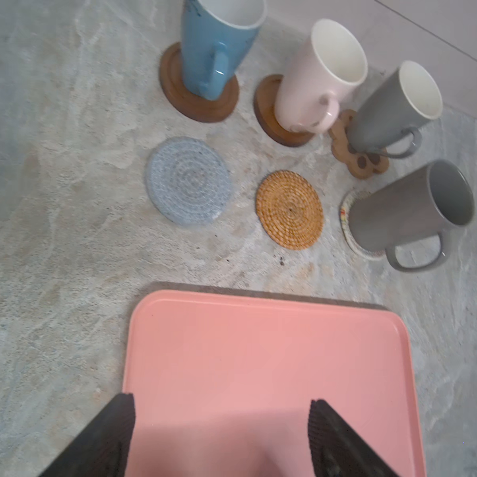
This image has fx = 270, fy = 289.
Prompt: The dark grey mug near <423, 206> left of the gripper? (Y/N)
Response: N

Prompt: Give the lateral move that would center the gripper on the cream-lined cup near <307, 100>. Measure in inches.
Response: Right: 4.4 in

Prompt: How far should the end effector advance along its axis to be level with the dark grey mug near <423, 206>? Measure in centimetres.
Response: 23.1 cm

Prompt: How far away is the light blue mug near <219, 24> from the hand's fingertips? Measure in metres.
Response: 0.300 m

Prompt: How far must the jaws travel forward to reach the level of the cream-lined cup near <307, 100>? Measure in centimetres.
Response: 31.3 cm

